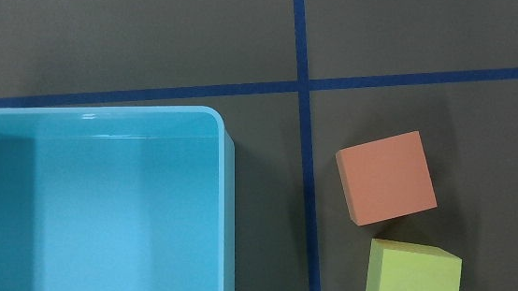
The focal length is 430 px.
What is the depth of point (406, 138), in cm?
33.5
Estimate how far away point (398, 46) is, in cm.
39.7
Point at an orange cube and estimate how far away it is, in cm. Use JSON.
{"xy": [384, 174], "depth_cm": 33.4}
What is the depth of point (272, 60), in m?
0.399
